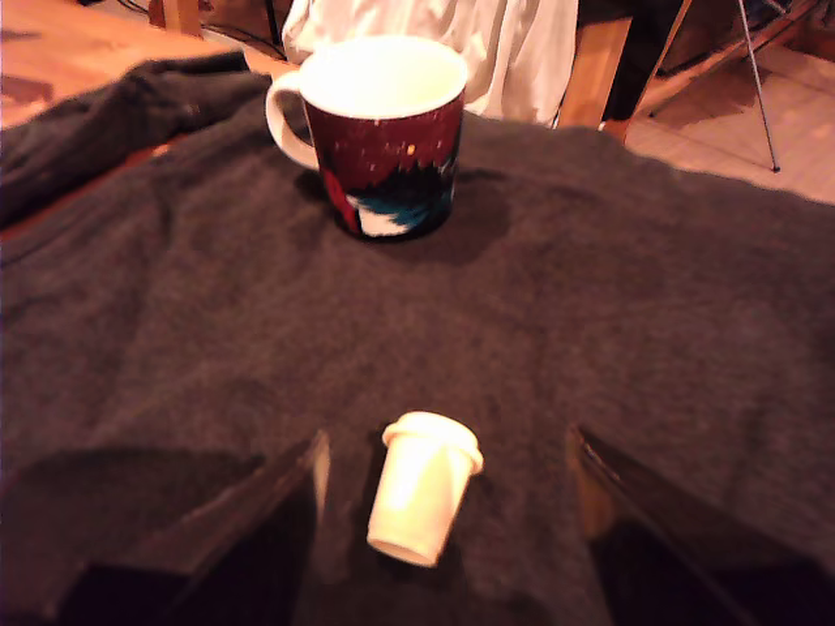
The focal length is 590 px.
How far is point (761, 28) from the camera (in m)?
2.166
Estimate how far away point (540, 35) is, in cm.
48.3
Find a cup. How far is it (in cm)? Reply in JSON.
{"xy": [379, 129], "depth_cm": 26.4}
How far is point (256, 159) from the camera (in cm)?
37.0
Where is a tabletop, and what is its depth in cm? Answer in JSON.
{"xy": [677, 313], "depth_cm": 27.8}
